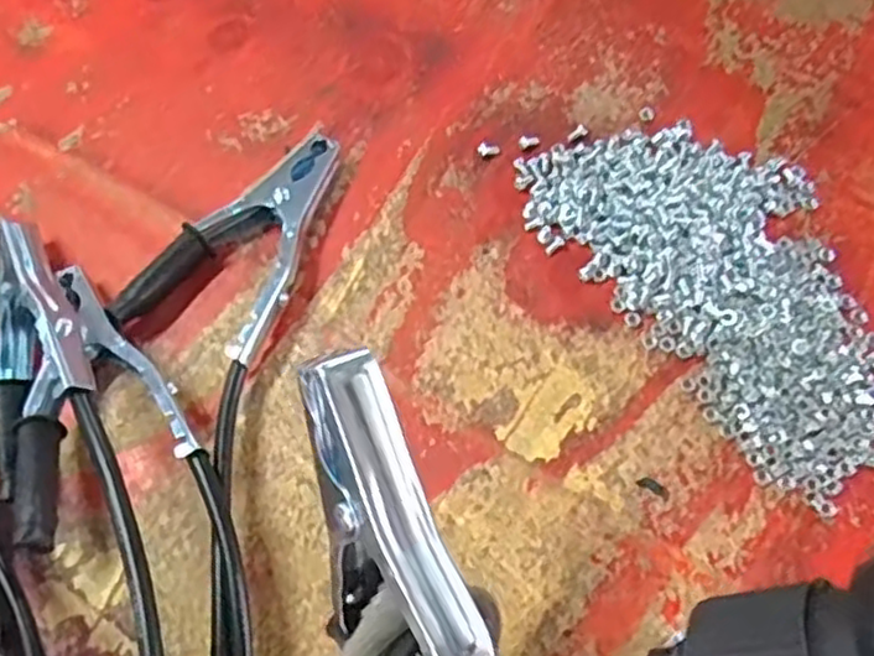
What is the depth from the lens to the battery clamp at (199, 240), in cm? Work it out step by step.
Edges: (110, 314), (337, 144)
Physical size across the view ≈ 15.2 cm
Size in pixels = √((337 - 110)² + (314 - 144)²) = 284 px
Focal length ≈ 800 px
Depth = focal length × physical size / size in pixels = 800 × 15.2 / 284 = 42.8 cm
